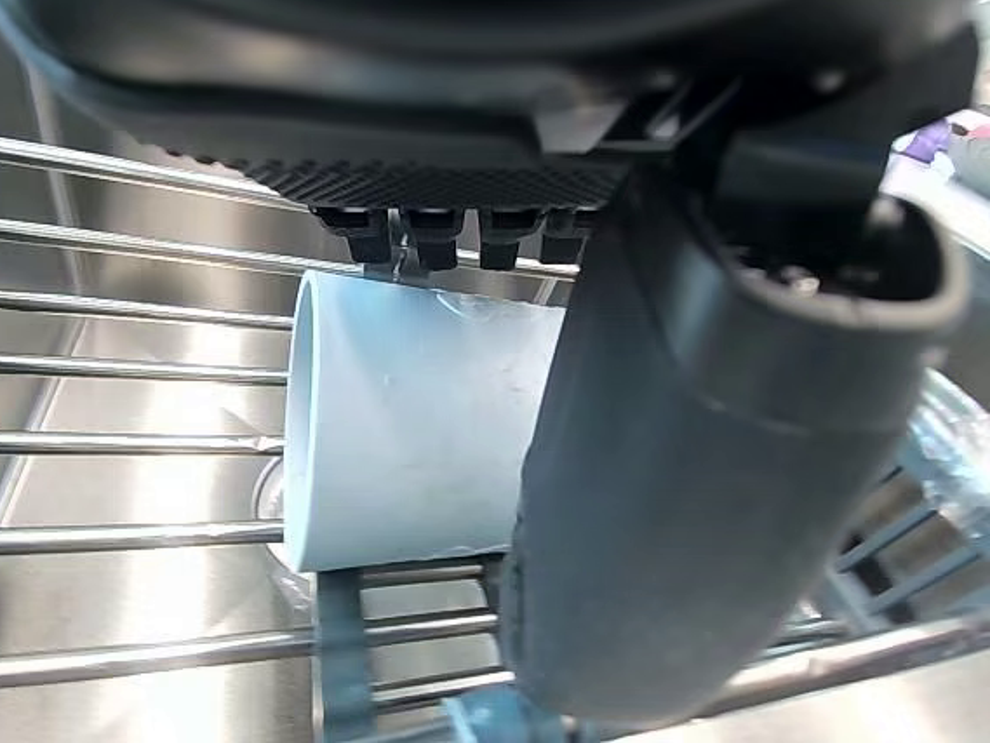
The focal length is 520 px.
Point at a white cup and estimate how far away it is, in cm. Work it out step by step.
Pixel: (416, 387)
Endpoints: (392, 561), (432, 290)
Span in pixels = sqrt((432 - 392)**2 + (561 - 290)**2) = 274 px
True span ~ 7.3 cm
Distance = focal length * true span / span in pixels = 520 * 7.3 / 274 = 13.9 cm
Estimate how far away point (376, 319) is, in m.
0.132
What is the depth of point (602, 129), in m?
0.050
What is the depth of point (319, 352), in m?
0.123
